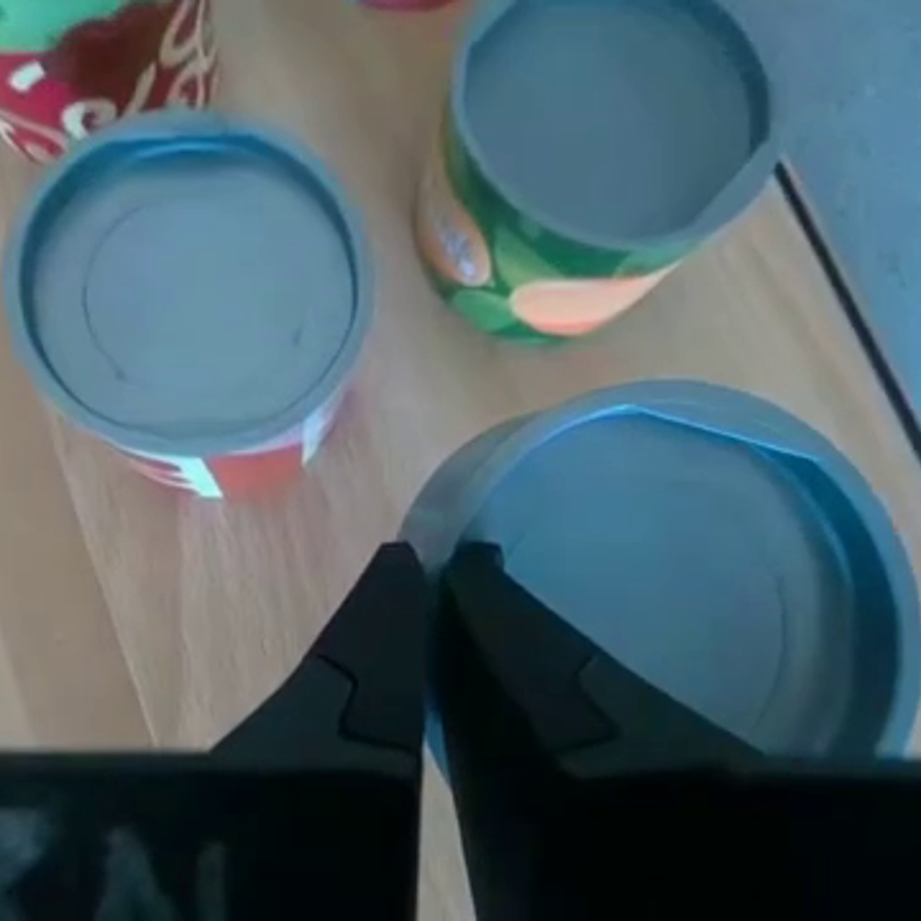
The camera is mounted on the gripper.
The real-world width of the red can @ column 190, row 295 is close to 6.5 centimetres.
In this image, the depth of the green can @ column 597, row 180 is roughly 15.9 centimetres.
